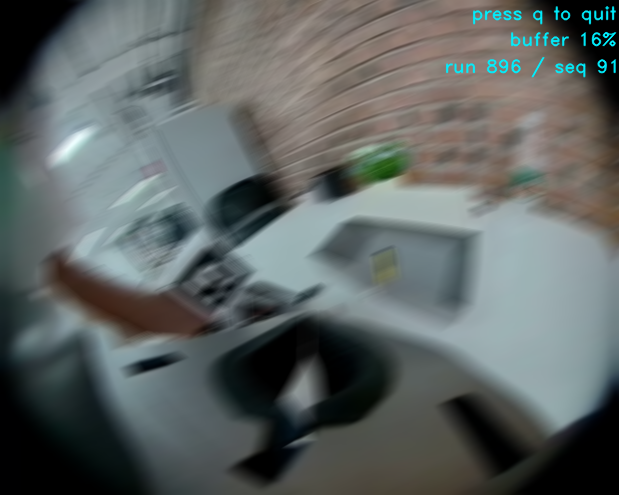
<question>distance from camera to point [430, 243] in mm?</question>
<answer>222mm.</answer>
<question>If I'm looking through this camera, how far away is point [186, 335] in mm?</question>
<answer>130mm.</answer>
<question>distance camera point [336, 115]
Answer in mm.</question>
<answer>427mm.</answer>
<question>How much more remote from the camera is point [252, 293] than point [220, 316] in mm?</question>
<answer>48mm.</answer>
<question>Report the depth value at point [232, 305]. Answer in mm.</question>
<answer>135mm.</answer>
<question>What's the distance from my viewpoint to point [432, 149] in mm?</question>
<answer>301mm.</answer>
